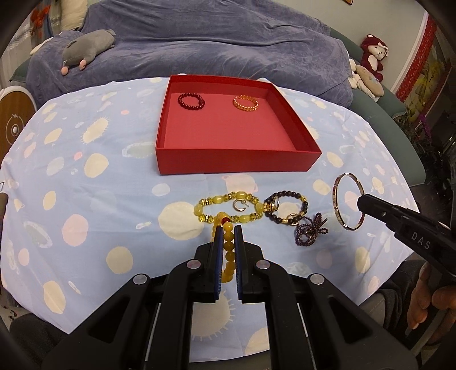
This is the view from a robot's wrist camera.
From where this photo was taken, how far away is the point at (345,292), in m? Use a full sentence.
The estimated depth of the point at (345,292) from the camera is 0.174m.
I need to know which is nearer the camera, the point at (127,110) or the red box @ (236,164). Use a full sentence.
Between the point at (127,110) and the red box @ (236,164), the one more in the foreground is the red box @ (236,164).
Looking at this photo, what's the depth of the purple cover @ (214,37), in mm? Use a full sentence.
From where the picture was taken, the purple cover @ (214,37) is about 870mm away.
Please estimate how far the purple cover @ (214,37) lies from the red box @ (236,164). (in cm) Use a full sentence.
The distance separating the purple cover @ (214,37) and the red box @ (236,164) is roughly 116.5cm.
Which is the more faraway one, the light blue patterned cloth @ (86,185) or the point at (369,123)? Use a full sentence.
Between the light blue patterned cloth @ (86,185) and the point at (369,123), the one lying at greater depth is the point at (369,123).
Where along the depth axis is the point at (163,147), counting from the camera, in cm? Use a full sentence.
The point at (163,147) has a depth from the camera of 24.4cm.
